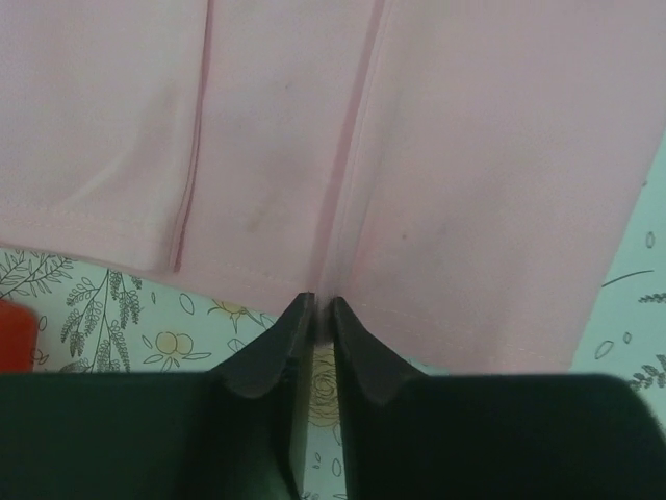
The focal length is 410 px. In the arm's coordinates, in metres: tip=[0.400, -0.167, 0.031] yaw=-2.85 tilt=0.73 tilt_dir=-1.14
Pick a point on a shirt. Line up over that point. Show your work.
Shirt: pixel (468, 156)
Where the gripper would land: (326, 293)
Error right in the picture: about 0.052 m
Error up in the picture: about 0.053 m
Picture right, in the arm's axes = (cos(yaw), sin(yaw)) = (cos(-2.85), sin(-2.85)) = (-0.958, -0.287)
Picture up, in the arm's axes = (-sin(yaw), cos(yaw)) = (0.287, -0.958)
Move = error right * picture right + error up * picture up = 0.052 * (-0.958, -0.287) + 0.053 * (0.287, -0.958) = (-0.035, -0.066) m
Goal = tip + move = (0.400, -0.167) + (-0.035, -0.066) = (0.365, -0.233) m
Distance to move = sqrt((-0.035)^2 + (-0.066)^2) = 0.075 m
Lined up already (within 0.02 m)? 0.075 >= 0.02, so no
